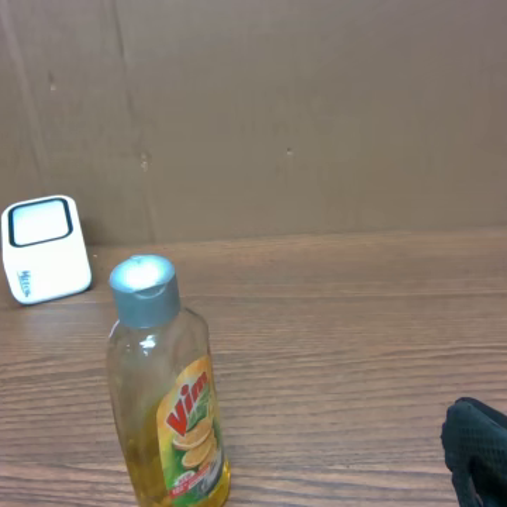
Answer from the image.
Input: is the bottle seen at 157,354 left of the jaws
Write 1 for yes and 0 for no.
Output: 1
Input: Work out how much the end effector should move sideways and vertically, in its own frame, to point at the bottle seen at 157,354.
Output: 3.5 cm to the left, 6.6 cm down
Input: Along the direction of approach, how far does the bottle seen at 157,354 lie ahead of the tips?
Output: roughly 10.9 cm
